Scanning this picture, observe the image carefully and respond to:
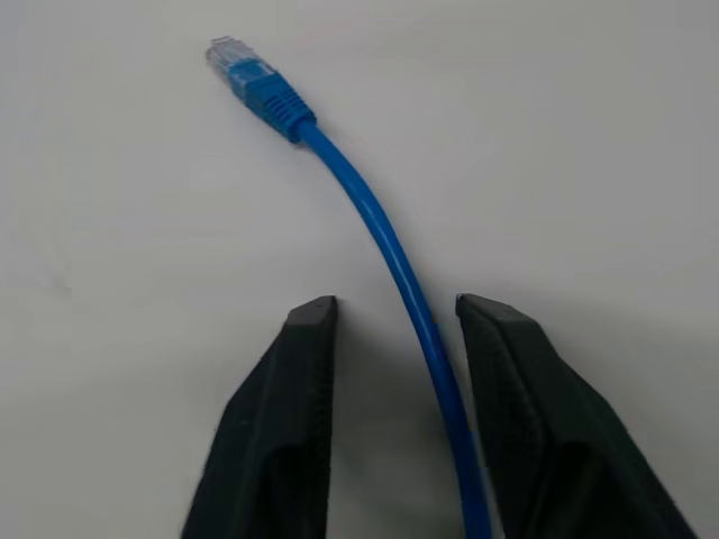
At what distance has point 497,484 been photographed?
75mm

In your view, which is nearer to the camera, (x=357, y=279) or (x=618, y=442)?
(x=618, y=442)

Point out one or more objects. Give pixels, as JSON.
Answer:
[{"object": "cable", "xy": [384, 230]}]

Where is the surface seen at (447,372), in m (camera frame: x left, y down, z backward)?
(-0.019, 0.020, -0.090)

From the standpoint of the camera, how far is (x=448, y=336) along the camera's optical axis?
0.099m

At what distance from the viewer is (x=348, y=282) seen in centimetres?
10.3

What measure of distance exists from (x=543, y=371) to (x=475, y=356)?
0.018 m

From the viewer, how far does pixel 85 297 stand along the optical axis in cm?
10.8

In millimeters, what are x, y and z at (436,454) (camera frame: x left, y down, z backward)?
(-17, 37, -91)

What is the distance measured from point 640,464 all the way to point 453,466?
0.038 m

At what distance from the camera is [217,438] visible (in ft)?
0.205

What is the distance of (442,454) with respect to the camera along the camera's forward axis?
0.091m

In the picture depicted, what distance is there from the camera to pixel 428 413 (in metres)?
0.094

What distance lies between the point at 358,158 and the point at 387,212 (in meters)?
0.017

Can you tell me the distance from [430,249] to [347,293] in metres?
0.022

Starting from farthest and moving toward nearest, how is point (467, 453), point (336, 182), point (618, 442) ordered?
point (336, 182), point (467, 453), point (618, 442)

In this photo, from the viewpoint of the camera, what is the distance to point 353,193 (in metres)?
0.102
